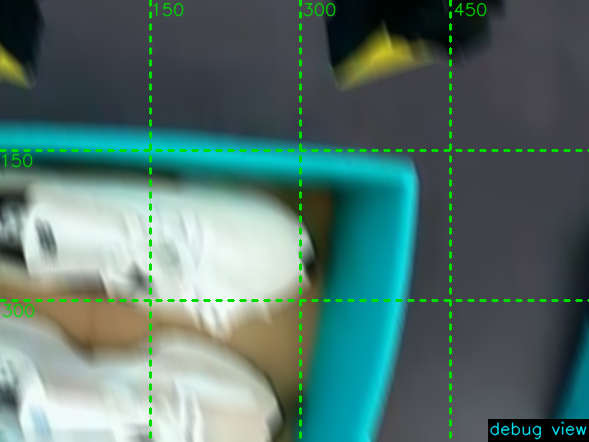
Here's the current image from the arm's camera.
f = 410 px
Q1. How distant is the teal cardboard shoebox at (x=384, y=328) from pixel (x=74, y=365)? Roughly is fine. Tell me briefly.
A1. ~21 cm

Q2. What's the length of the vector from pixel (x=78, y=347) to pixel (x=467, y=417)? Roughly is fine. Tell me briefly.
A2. Straight line: 44 cm.

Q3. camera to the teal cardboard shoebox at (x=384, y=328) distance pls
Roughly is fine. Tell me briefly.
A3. Roughly 24 cm.

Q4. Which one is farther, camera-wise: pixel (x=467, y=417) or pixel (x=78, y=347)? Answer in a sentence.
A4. Pixel (x=467, y=417) lies farther out.

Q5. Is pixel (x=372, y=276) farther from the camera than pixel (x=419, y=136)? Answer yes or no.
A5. No.

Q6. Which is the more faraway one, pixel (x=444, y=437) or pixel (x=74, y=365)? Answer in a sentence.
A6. Pixel (x=444, y=437) is deeper.

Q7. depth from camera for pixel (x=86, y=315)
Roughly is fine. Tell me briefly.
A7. Looks like 32 cm.

